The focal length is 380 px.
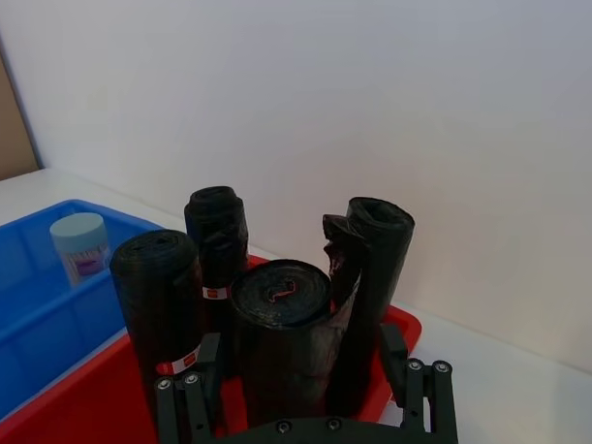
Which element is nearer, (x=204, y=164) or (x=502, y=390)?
(x=502, y=390)

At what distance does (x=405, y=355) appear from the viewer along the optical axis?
145mm

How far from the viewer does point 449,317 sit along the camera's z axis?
15.09 inches

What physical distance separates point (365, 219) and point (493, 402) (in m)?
0.202

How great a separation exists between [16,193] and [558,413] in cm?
79.7

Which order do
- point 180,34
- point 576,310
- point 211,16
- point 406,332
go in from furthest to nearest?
1. point 180,34
2. point 211,16
3. point 576,310
4. point 406,332

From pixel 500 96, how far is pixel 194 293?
0.254m

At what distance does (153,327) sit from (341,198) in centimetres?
24.5

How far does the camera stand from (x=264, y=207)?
467 millimetres

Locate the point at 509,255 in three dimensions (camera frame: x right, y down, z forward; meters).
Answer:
(0.181, 0.028, 0.324)

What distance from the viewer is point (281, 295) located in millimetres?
167

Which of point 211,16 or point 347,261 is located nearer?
point 347,261

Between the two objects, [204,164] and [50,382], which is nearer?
[50,382]

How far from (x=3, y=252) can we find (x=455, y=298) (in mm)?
471

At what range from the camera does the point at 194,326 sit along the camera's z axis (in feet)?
0.704

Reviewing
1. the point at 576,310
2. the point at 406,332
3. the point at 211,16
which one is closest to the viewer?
the point at 406,332

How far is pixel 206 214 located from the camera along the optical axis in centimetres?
25.0

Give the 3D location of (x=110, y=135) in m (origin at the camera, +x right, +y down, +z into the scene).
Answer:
(-0.290, -0.136, 0.591)

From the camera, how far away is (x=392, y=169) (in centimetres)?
35.1

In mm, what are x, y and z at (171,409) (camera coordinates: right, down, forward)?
(-41, 62, 124)

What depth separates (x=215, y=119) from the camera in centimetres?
45.2

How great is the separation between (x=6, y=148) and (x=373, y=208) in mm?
759

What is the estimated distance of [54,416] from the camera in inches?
8.93
